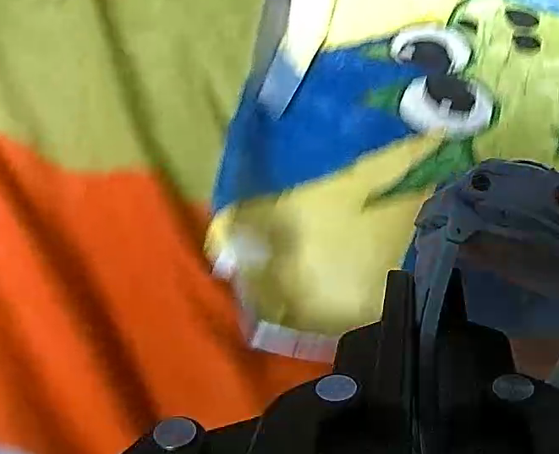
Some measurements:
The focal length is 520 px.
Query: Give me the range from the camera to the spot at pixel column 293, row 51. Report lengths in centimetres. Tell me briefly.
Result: 30.2 cm or so.
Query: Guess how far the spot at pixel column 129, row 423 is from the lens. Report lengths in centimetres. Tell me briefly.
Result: Roughly 21.6 cm.
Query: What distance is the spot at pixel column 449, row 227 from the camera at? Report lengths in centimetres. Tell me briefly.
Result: The spot at pixel column 449, row 227 sits about 9.5 cm away.
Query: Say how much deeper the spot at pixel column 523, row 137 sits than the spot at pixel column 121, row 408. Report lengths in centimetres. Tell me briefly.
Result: By about 5.0 cm.
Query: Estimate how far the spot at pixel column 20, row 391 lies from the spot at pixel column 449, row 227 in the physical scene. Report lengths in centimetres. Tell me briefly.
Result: Somewhere around 22.1 cm.
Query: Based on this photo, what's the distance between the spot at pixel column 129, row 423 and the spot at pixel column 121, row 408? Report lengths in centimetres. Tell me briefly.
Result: Approximately 0.8 cm.
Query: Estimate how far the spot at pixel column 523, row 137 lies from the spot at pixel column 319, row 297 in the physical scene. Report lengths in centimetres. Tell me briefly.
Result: I'd say 14.7 cm.
